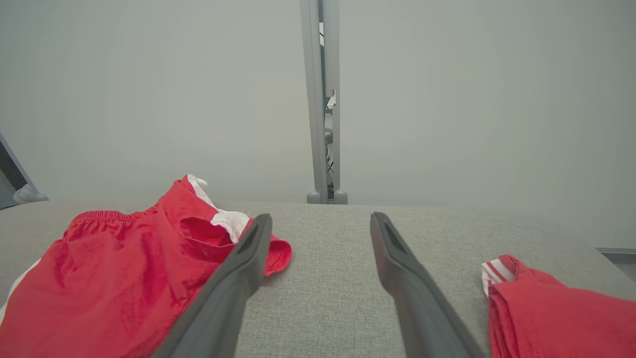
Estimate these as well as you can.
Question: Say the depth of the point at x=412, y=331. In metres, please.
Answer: 0.065 m

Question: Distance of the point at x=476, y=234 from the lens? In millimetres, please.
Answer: 306 mm

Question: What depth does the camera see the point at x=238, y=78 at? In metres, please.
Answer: 0.560 m

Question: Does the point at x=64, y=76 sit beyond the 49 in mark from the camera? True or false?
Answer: false

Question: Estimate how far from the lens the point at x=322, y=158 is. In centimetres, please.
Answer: 64.0 cm

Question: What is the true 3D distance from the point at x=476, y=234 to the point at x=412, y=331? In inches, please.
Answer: 11.7 in

